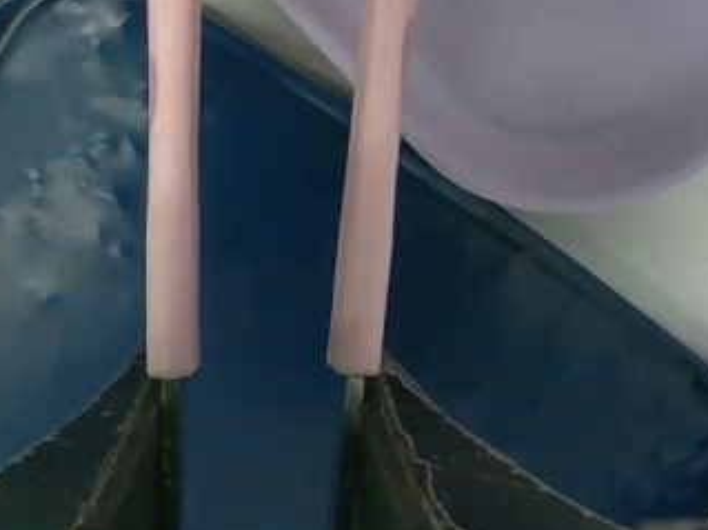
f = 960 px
### Depth reading at the surface at (x=704, y=36) in centimetres? Roughly is fine.
17cm

### If you stretched a string from the surface at (x=540, y=54) straight to the surface at (x=595, y=307), how long would it be in centimetres? Roughly is fine.
5cm

### Between the surface at (x=451, y=508) and the surface at (x=356, y=404), how far is it in centimetres? Roughly is fine.
4cm

